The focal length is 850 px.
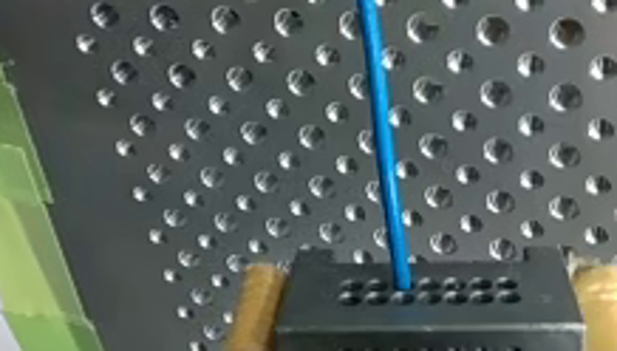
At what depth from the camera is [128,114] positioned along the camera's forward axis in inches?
11.57

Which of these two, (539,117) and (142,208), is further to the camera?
(142,208)

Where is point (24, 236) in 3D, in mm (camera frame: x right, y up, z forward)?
(-110, -24, 354)

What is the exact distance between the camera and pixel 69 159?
12.51 inches

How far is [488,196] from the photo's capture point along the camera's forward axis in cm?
26.3

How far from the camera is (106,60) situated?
28.3cm

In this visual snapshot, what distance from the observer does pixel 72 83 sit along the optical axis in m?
0.294

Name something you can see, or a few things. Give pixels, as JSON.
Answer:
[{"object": "connector", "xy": [428, 315]}, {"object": "cable", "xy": [375, 55]}]

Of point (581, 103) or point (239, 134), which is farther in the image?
point (239, 134)

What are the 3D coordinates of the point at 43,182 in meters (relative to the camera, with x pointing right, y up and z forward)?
(-0.096, -0.003, 0.329)

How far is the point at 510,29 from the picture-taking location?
0.741 feet

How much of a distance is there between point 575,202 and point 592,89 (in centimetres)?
4.1

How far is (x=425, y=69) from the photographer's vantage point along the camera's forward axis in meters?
0.242

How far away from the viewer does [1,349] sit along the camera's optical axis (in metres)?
0.412

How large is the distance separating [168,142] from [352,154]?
0.065 m

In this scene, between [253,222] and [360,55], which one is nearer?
[360,55]

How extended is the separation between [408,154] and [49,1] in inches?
4.71

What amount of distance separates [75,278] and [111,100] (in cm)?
9.7
